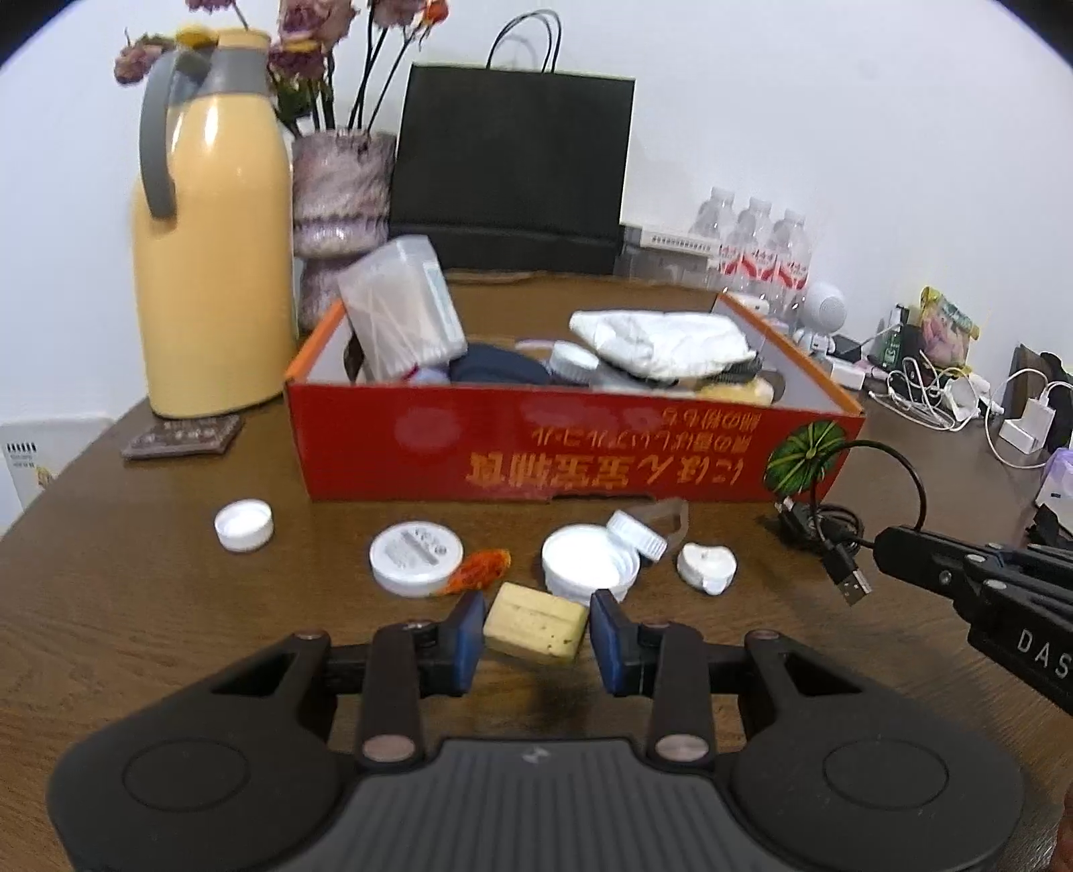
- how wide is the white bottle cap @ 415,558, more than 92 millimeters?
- no
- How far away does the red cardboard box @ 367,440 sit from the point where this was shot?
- 22.7 centimeters
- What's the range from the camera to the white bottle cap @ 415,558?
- 20.5 centimeters
